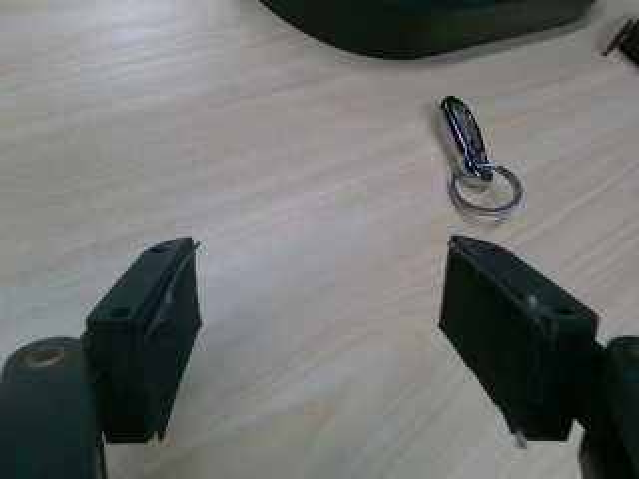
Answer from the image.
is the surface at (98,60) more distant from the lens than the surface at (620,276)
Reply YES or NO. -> NO
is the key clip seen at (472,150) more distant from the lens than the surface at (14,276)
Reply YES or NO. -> YES
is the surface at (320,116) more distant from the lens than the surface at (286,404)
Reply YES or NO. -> YES
